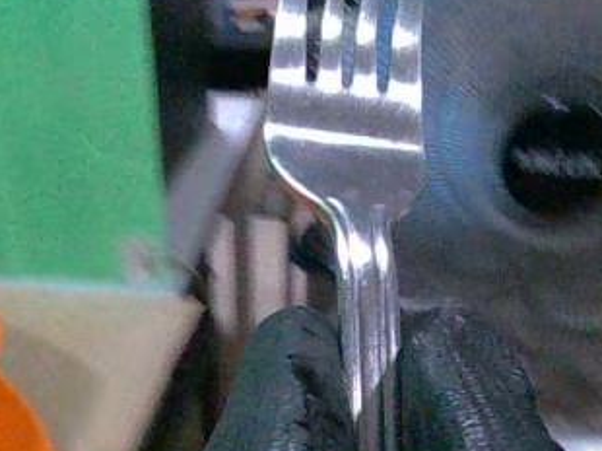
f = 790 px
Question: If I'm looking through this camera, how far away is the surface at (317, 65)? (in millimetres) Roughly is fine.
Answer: Measured from the camera, the surface at (317, 65) is 130 mm away.

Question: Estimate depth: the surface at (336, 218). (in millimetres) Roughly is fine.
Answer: From the viewpoint of this photo, the surface at (336, 218) is 114 mm away.

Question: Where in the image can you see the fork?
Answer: (350, 109)

